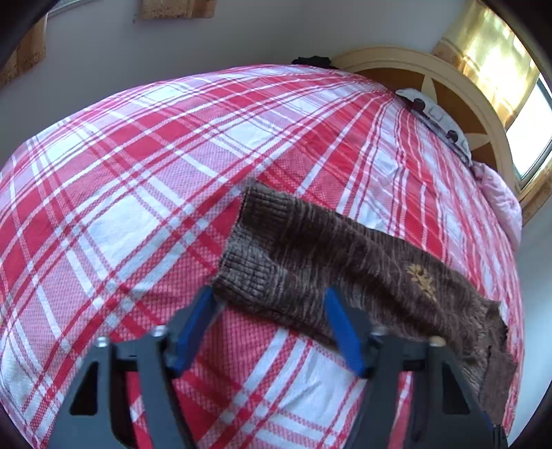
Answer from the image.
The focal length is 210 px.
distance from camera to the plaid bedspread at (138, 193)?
~5.3 inches
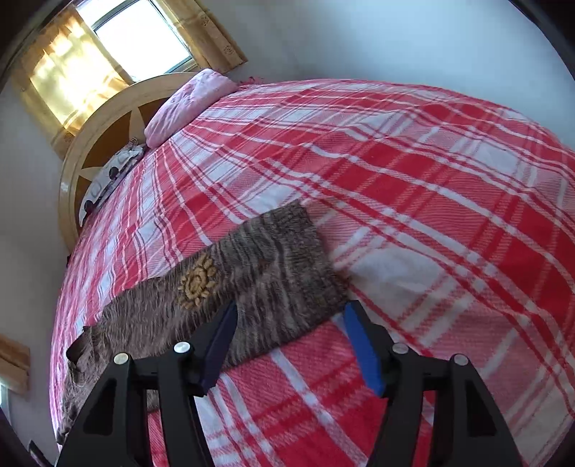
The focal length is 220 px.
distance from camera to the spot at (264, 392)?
~4.3 inches
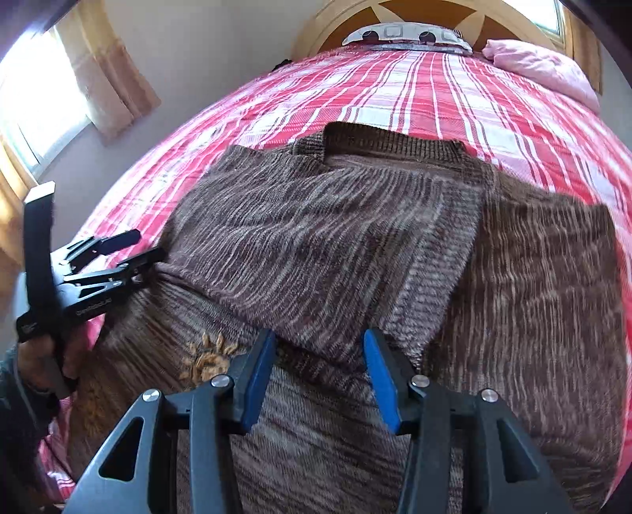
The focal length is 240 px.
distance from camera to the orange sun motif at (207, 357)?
~5.2 inches
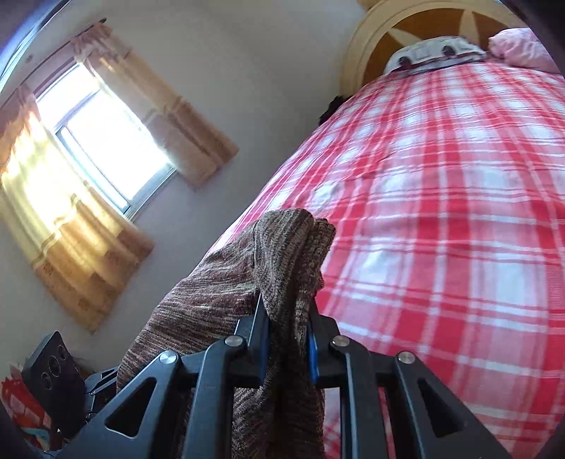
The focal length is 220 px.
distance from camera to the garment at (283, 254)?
~4.6 inches
